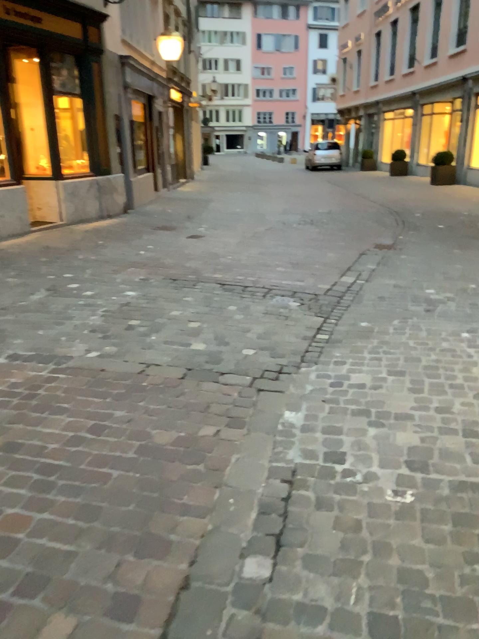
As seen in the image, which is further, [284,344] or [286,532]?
[284,344]

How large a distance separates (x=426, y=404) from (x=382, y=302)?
1.91m

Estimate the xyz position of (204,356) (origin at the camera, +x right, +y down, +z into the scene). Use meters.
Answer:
(-0.22, 0.29, 3.39)

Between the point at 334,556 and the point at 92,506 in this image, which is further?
the point at 92,506

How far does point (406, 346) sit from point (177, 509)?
2.09 metres

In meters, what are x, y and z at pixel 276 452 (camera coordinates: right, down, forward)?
(0.17, 0.62, 2.36)

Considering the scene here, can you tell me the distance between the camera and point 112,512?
194 cm

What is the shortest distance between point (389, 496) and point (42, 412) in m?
1.71

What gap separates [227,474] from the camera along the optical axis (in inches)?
86.3

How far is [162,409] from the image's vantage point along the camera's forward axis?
2715mm

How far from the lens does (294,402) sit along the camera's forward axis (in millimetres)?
2814

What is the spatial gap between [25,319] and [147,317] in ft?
3.19

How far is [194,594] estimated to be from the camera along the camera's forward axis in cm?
160

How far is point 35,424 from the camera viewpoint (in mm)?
2541

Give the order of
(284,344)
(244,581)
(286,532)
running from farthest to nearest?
(284,344)
(286,532)
(244,581)

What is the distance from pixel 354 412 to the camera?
268 centimetres

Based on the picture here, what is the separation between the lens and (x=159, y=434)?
8.13 ft

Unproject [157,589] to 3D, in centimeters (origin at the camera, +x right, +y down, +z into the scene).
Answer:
(-25, 85, 161)

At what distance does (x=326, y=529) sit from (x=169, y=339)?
2073 millimetres

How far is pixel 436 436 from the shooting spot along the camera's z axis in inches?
94.6

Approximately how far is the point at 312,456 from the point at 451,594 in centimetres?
83

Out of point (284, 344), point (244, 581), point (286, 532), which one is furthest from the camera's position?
point (284, 344)
